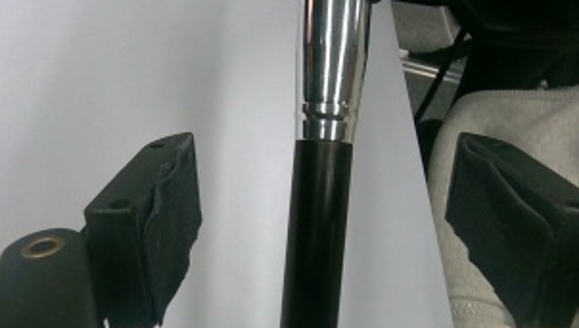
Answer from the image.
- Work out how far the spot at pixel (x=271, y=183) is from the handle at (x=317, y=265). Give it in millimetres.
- 132 mm
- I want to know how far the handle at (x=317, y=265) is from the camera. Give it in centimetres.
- 9.4 cm
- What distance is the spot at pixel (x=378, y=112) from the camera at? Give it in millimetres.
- 275 mm
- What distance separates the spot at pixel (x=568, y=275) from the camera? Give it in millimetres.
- 73 mm
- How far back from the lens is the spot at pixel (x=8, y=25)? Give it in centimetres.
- 24.5 cm
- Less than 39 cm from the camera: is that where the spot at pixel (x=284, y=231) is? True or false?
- true
